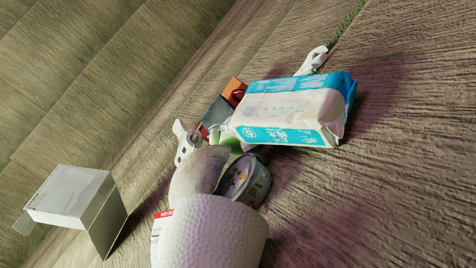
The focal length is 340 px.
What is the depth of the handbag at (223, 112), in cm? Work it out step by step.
Edge pixels: (243, 82), (201, 135)
Actual size: about 17.8 cm
Size in pixels = sqrt((243 - 201)^2 + (135 - 82)^2) = 68 px
Depth = focal length * actual size / size in pixels = 340 * 17.8 / 68 = 89.0 cm
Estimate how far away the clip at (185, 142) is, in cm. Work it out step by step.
Edge pixels: (175, 119), (178, 165)
Actual size: about 12.0 cm
Size in pixels = sqrt((178 - 175)^2 + (165 - 119)^2) = 46 px
Depth = focal length * actual size / size in pixels = 340 * 12.0 / 46 = 88.7 cm
